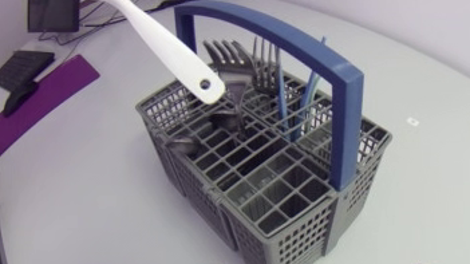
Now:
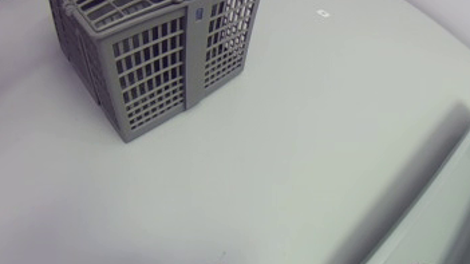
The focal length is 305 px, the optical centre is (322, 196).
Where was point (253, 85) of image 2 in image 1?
[374, 220]
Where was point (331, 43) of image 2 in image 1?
[428, 157]
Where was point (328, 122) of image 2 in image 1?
[442, 248]
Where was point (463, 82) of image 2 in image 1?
out of view
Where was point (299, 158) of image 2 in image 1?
out of view
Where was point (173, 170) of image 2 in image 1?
out of view
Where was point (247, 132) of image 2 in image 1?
out of view
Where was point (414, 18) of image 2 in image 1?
out of view
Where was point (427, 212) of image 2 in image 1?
out of view
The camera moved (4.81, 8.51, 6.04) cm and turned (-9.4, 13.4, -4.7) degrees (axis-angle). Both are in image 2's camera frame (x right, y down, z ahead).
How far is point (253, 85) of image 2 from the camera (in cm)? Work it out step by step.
Match in image 1: (374, 220)
Lens distortion: too large to triangulate
Depth by eye: about 29.2 cm
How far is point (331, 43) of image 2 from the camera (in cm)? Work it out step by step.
Match in image 1: (428, 157)
Lens distortion: too large to triangulate
Depth by eye: about 36.8 cm
